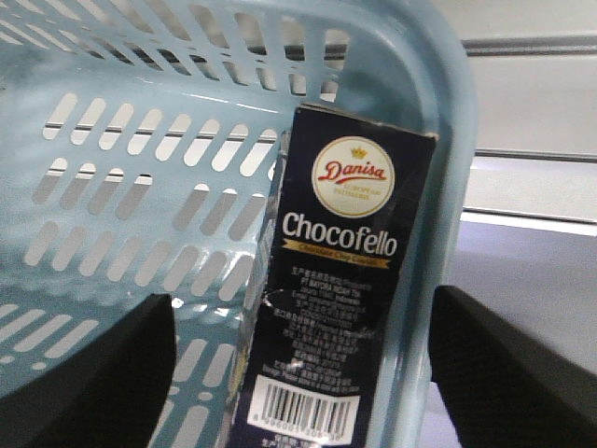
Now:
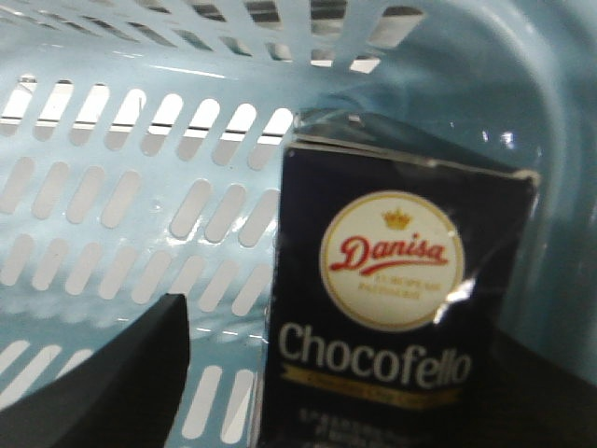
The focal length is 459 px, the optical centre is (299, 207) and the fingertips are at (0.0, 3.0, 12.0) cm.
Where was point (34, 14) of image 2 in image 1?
[89, 40]
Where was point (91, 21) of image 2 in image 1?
[131, 49]
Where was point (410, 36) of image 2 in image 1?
[347, 60]
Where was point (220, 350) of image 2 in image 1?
[206, 328]
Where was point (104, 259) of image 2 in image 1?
[115, 246]
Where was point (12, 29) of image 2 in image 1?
[62, 56]
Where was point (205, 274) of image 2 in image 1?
[198, 263]
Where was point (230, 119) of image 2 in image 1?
[228, 136]
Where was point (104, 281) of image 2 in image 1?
[112, 265]
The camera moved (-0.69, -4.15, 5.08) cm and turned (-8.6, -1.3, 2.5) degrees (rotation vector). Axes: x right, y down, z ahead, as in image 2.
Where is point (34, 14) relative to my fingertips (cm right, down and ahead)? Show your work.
Same point in image 1: (89, 40)
Lens distortion: small
Without the rotation = (89, 40) rotated by (8.6, 1.3, -2.5) degrees = (79, -31)
Parallax in x = 79 - 34 = 45 px
Pixels from centre = 79 - 299 = -220 px
Depth = (focal length * move right - pixels from centre * move ahead) / parallax = (459 * (-0.69) - (-220) * 5.08) / 45 = (-316.71 - (-1117.6)) / 45 = 800.89 / 45 = 17.8 cm
Right of the camera = (x - centre x) * depth / focal length = (34 - 299) * 17.8 / 459 = -10.3 cm
Down from the camera = (y - centre y) * depth / focal length = (14 - 207) * 17.8 / 459 = -7.5 cm
From the fingertips = (right, down, depth) - fingertips = (-10.3, -7.5, 17.8) - (0.0, 3.0, 12.0) = (-10.3, -10.5, 5.8) cm
Between the fingers? no
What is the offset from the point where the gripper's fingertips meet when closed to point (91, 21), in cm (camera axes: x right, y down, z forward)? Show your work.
Same point in image 1: (131, 49)
Lens distortion: small
Without the rotation = (131, 49) rotated by (8.6, 1.3, -2.5) degrees = (124, -23)
Parallax in y = -23 - 21 = -44 px
Pixels from centre = -23 - 207 = -230 px
Depth = (focal length * move down - pixels from centre * move ahead) / parallax = (459 * (-4.15) - (-230) * 5.08) / (-44) = (-1904.85 - (-1168.4)) / (-44) = -736.45 / (-44) = 16.7 cm
Right of the camera: about -7.4 cm
Down from the camera: about -6.6 cm
From the fingertips = (right, down, depth) - fingertips = (-7.4, -6.6, 16.7) - (0.0, 3.0, 12.0) = (-7.4, -9.6, 4.7) cm
Between the fingers? no
